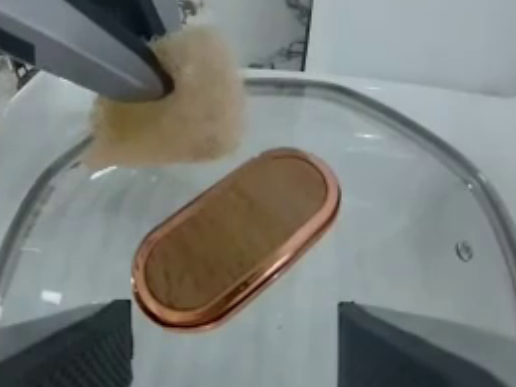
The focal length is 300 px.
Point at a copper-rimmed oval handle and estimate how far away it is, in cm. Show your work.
Position in the image: (241, 239)
Edges: (200, 193), (270, 282)
Span in the image = √((270 - 200)² + (282 - 193)²) = 113 px
Physical span ≈ 3.6 cm
Depth = focal length · physical span / span in the image = 300 · 3.6 / 113 = 9.6 cm
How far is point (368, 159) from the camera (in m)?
0.207
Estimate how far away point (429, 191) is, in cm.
18.2
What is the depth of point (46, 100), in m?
0.244
